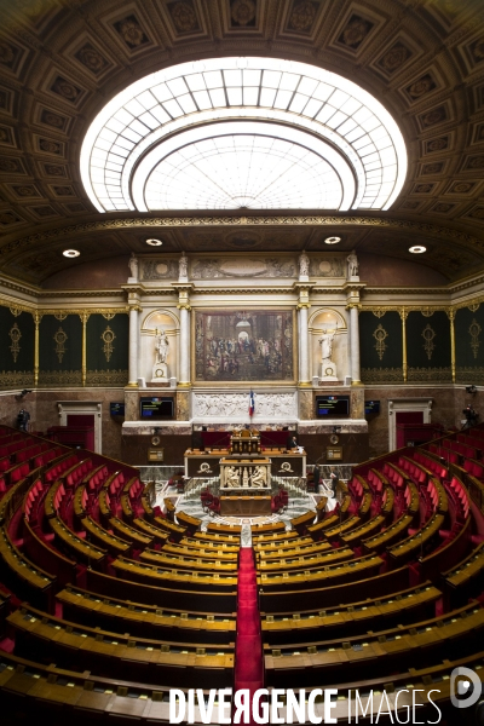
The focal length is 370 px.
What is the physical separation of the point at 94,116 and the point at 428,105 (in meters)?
8.02

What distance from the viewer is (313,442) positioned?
16.7 metres

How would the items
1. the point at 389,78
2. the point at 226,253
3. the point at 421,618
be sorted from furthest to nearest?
the point at 226,253, the point at 389,78, the point at 421,618

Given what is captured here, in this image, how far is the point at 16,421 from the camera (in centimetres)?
1639

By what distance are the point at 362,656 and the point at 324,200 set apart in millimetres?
14638

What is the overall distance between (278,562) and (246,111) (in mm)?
11442

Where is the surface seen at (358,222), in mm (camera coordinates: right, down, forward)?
(4655, -5620, 14742)

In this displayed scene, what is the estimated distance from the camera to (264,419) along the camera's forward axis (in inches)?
680

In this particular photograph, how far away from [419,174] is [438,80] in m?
3.48

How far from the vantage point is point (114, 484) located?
36.7 ft

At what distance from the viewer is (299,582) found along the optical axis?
4.95m

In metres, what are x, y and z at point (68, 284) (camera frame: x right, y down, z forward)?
(-8.61, -3.87, 18.34)

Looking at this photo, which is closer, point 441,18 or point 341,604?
point 341,604

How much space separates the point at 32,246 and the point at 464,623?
691 inches

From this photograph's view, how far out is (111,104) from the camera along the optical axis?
365 inches

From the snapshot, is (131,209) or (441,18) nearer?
(441,18)

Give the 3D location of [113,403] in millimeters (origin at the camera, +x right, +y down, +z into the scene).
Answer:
(-6213, 1954, 17828)

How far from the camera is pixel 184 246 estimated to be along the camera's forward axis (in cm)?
1708

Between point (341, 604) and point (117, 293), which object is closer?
point (341, 604)

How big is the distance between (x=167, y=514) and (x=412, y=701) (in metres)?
8.74

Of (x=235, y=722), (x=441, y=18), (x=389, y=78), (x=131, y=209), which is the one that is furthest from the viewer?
(x=131, y=209)

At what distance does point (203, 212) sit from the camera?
573 inches

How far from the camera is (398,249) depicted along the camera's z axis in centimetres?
1717
